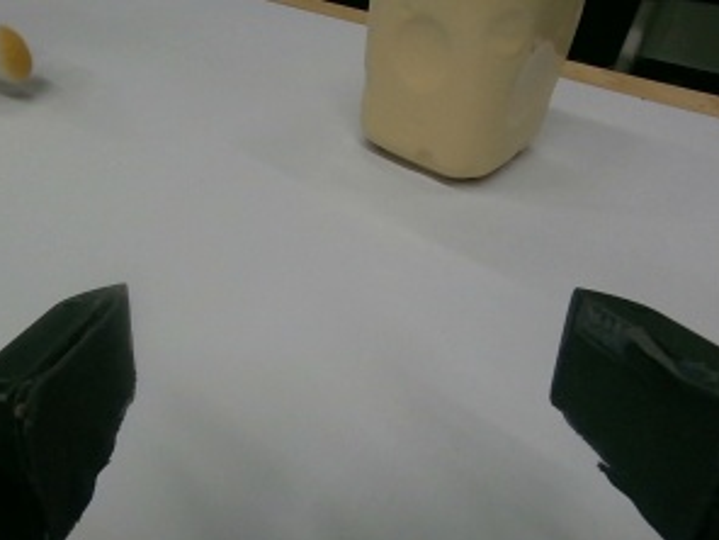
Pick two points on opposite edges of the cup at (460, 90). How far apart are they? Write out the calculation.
True span ≈ 9.5 cm
Edges: (365, 90), (552, 90)
Span in pixels = 552 − 365 = 187 px
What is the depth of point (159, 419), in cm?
17.5
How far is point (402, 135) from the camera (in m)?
0.28
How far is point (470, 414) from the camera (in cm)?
17.6
